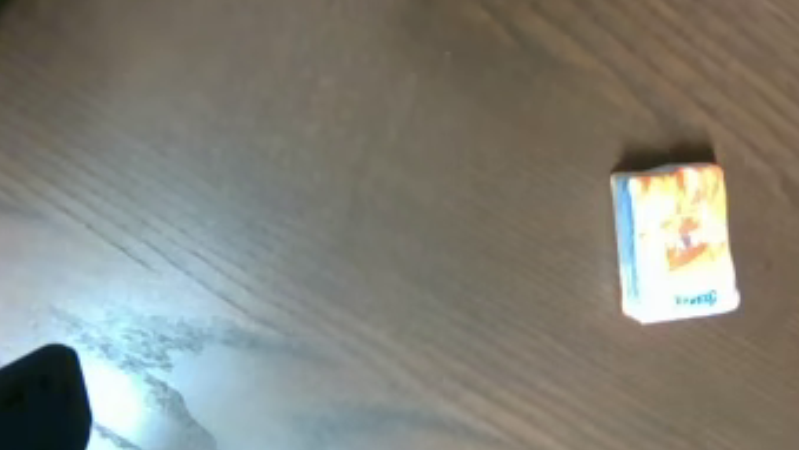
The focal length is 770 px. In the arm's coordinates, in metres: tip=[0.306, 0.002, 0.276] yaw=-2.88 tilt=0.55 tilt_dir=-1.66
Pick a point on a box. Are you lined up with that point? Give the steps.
Box: at (670, 243)
Spot straight below the gripper: (325, 219)
Error right in the image ≈ 0.168 m
Error up in the image ≈ -0.012 m
Image right, in the arm's axes = (cos(yaw), sin(yaw)) = (cos(-2.88), sin(-2.88)) = (-0.966, -0.259)
Image up, in the arm's axes = (-sin(yaw), cos(yaw)) = (0.259, -0.966)
Move = error right * image right + error up * image up = 0.168 * (-0.966, -0.259) + (-0.012) * (0.259, -0.966) = (-0.165, -0.032) m
Target = tip + move = (0.306, 0.002) + (-0.165, -0.032) = (0.141, -0.030) m
Distance to move = sqrt((-0.165)^2 + (-0.032)^2) = 0.168 m
Lined up (within 0.02 m)? 0.168 >= 0.02, so no
